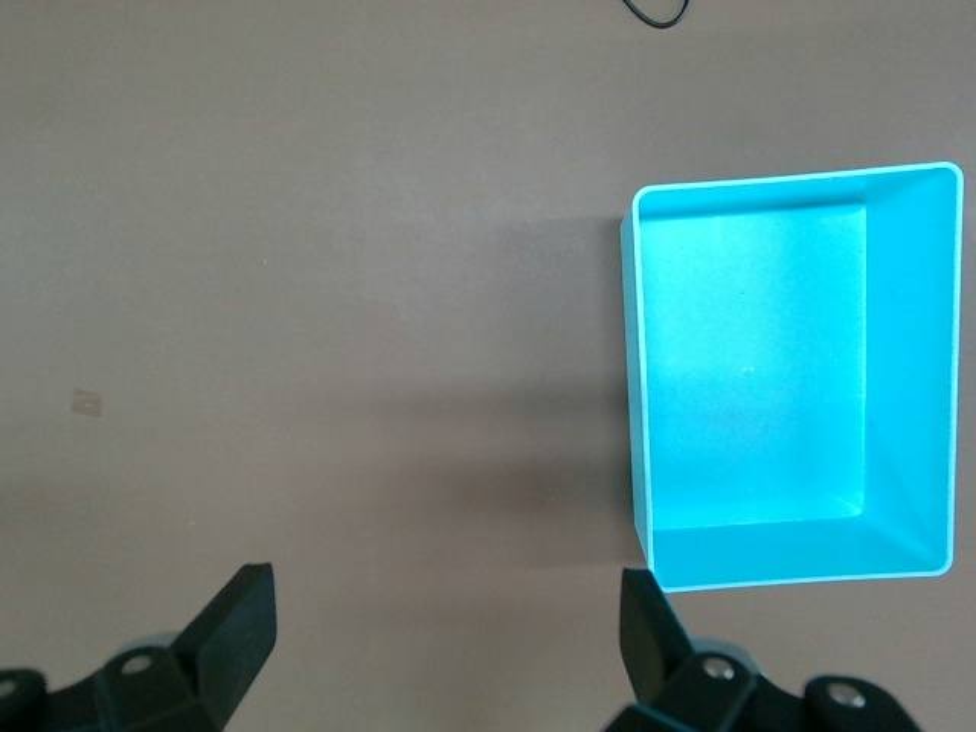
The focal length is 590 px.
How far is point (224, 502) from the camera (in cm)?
58.1
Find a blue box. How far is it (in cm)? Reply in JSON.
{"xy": [790, 304], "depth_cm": 54.0}
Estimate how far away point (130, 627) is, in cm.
60.1
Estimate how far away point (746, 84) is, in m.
0.52
